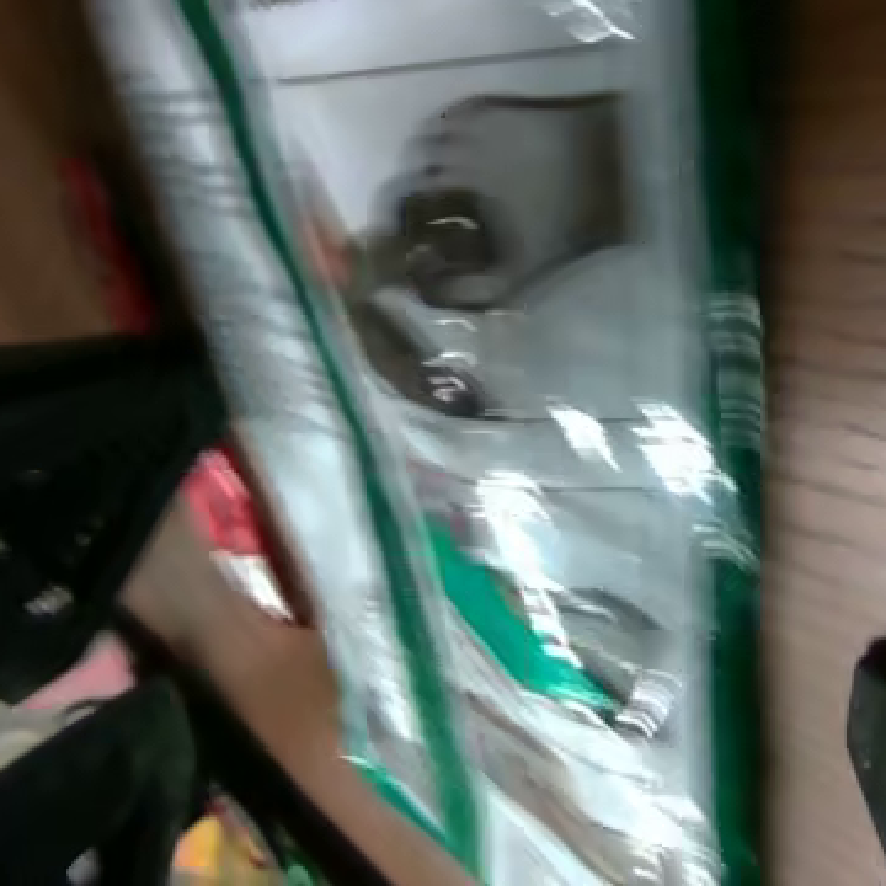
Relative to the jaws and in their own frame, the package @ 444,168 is 9 millimetres to the left, 61 millimetres up and 32 millimetres forward.
